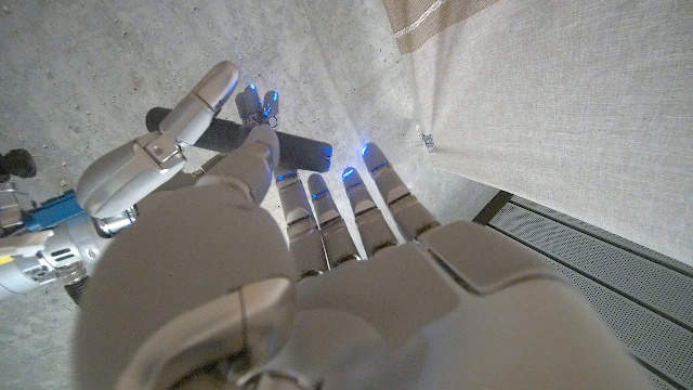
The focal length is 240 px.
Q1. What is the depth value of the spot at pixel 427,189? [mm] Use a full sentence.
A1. The depth of the spot at pixel 427,189 is 1105 millimetres.

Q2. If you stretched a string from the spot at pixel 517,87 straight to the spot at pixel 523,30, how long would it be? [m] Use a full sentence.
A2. The real-world distance between the spot at pixel 517,87 and the spot at pixel 523,30 is approximately 0.098 metres.

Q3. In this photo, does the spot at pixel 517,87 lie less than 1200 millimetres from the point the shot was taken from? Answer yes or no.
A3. Yes

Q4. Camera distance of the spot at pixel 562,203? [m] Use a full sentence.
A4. In camera coordinates, the spot at pixel 562,203 has a depth of 0.549 metres.

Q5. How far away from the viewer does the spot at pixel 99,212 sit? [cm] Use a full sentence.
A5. Looking through the camera, the spot at pixel 99,212 is about 15.2 centimetres away.

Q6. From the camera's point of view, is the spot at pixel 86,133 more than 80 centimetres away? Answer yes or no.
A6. No

